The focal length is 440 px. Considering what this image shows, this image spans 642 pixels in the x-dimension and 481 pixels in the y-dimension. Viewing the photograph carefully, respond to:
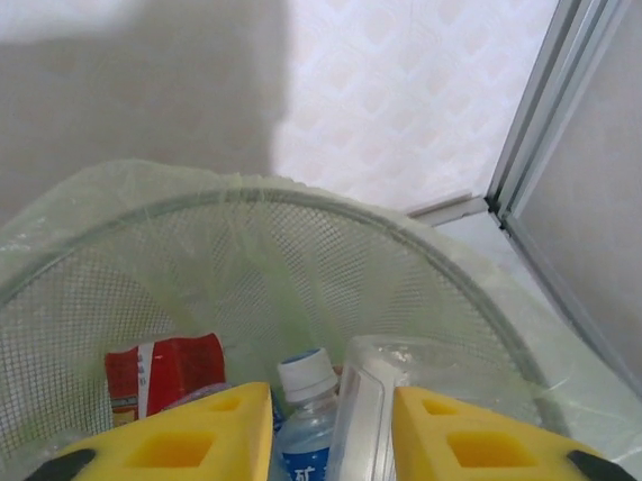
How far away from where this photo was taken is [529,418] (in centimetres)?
17.3

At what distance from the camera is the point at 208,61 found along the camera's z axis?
31.7 cm

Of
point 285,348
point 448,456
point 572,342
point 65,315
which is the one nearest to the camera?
point 448,456

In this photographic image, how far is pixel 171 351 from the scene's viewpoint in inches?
9.37

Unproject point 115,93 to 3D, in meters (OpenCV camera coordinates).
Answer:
(-0.145, -0.104, 0.313)

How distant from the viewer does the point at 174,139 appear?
1.187 feet

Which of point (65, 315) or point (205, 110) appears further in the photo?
point (205, 110)

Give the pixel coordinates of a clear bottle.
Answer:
[308, 430]

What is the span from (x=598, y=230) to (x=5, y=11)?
21.14 inches

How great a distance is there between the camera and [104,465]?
0.06m

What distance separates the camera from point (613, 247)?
0.45 m

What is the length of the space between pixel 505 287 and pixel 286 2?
0.784 feet

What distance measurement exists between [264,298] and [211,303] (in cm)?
3.2

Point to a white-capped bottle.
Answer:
(308, 386)

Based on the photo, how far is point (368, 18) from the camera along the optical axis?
0.33 meters

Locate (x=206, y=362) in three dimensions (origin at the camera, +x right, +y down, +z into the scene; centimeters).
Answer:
(-6.4, 6.8, 24.9)

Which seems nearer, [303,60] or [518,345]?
[518,345]

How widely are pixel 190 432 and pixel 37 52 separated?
0.30 meters

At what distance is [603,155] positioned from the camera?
0.43m
